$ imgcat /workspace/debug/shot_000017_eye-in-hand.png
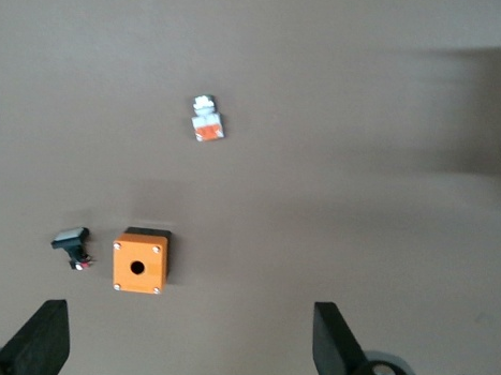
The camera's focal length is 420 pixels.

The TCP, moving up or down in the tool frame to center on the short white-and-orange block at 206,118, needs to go 95 millimeters up.
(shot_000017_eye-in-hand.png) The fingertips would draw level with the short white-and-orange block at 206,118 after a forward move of 434 millimeters.
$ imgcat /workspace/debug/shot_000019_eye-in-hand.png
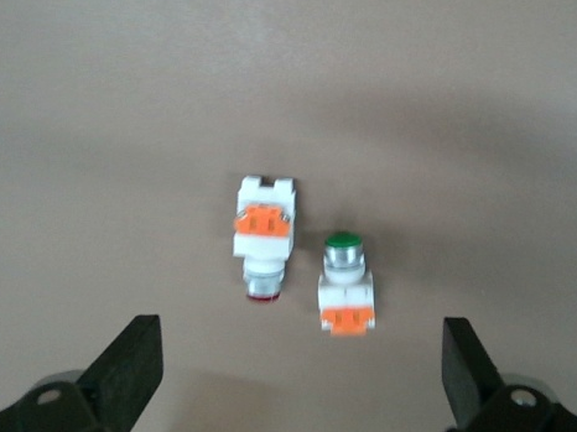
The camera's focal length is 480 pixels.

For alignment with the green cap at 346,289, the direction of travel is right.
